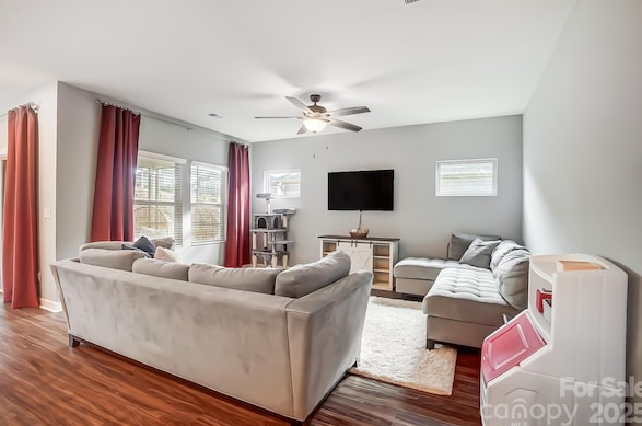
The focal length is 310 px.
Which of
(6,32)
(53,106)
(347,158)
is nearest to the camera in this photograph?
(6,32)

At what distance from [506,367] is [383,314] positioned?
84.1 inches

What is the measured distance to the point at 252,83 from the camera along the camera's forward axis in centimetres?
340

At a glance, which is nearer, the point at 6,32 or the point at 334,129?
the point at 6,32

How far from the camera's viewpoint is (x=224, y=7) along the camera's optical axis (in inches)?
83.9

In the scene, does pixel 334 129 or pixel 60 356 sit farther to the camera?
pixel 334 129

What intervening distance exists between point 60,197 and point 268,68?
279 cm

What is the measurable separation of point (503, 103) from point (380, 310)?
122 inches

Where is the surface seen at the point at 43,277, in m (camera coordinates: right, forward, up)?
(-3.35, 3.73, -0.78)

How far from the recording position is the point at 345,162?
5.64 metres

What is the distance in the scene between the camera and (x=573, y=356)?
4.20 ft

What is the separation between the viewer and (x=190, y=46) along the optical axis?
2650 mm

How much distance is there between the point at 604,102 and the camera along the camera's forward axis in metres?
1.59

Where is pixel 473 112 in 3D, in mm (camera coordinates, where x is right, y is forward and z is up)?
(2180, 4359, 1443)

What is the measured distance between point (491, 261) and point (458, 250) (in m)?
0.73

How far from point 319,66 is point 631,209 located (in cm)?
256

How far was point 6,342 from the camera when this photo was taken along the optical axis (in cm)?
277

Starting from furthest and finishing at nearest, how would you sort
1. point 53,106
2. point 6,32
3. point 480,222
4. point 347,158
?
point 347,158 > point 480,222 > point 53,106 > point 6,32

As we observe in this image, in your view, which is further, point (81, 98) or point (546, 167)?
point (81, 98)

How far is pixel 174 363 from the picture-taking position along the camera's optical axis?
206 centimetres

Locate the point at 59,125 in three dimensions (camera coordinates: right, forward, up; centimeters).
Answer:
(-296, 349, 100)

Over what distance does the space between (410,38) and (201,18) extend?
163 cm

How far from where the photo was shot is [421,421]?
1786 millimetres
